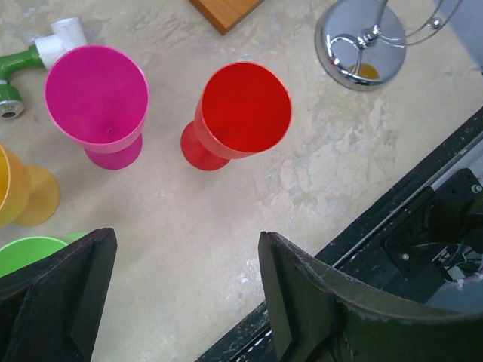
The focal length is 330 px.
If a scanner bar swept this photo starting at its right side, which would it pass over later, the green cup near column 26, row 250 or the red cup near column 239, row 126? the green cup
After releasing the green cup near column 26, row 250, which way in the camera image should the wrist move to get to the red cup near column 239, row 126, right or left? right
